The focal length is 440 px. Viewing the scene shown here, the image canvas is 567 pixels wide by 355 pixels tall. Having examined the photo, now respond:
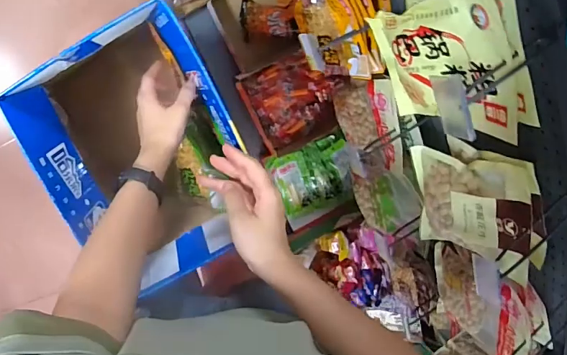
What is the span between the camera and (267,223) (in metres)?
0.411

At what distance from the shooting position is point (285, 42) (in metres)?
0.994

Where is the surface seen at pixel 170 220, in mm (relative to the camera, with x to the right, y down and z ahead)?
(-191, 76, 741)

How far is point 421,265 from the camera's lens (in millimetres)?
904

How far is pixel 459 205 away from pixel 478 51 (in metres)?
0.210

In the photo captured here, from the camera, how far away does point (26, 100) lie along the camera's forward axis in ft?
1.529

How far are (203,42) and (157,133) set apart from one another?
23.45 inches

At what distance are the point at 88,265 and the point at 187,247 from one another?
7.98 inches

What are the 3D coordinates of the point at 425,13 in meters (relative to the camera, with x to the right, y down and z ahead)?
(0.182, -0.186, 0.491)

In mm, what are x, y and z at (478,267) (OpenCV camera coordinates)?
(223, 104, 458)

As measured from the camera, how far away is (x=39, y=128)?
0.475 metres

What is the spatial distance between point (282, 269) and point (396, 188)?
21.25 inches

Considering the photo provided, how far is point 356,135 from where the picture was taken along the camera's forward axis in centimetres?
87.0

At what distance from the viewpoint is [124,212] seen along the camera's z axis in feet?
1.372

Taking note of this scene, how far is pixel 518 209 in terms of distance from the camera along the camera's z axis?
1.624 feet

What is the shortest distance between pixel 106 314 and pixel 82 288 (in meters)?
0.037

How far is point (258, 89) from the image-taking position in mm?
1007
